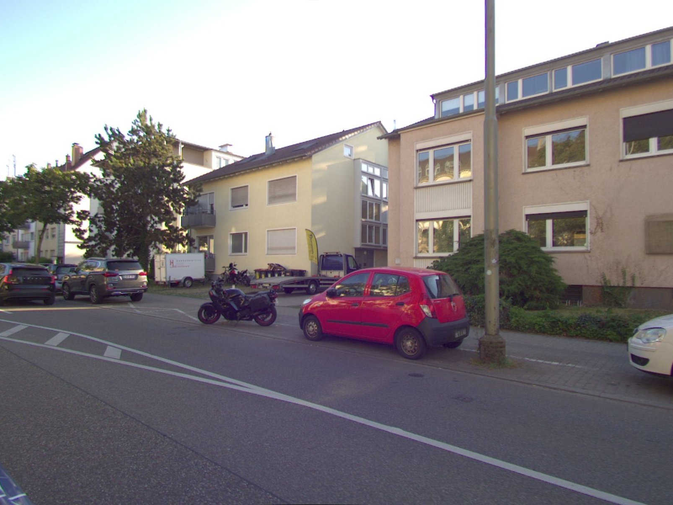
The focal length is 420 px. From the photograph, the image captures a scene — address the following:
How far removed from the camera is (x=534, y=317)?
9.98 metres

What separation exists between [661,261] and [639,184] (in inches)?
103

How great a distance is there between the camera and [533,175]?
17.1 m

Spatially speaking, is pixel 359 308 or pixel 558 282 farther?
pixel 558 282

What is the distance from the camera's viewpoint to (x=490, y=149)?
7.07 meters

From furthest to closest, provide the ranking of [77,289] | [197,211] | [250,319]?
[197,211]
[77,289]
[250,319]

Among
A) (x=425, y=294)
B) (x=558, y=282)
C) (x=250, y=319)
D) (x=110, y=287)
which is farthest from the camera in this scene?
(x=110, y=287)

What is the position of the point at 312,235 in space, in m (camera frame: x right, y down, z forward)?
(-1.29, -0.86, 22.15)

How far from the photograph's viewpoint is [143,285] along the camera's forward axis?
55.1 feet

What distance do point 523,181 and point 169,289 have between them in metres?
18.8

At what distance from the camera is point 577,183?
16.0 m

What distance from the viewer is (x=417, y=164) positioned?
63.1 feet

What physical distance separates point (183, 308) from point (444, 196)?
1158 cm

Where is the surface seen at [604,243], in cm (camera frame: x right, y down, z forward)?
(953, -31, 1545)

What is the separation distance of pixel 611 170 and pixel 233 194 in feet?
72.8

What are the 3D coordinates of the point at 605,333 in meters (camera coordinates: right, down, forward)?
(5.61, 1.64, 9.07)

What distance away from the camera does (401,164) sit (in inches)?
770

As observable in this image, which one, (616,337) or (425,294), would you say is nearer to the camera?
(425,294)

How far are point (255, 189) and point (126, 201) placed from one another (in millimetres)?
7931

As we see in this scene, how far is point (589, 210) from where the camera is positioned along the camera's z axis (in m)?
15.8

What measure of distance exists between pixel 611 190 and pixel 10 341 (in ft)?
59.3

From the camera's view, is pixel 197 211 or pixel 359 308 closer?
pixel 359 308

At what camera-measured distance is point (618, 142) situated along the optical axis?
15.3 meters
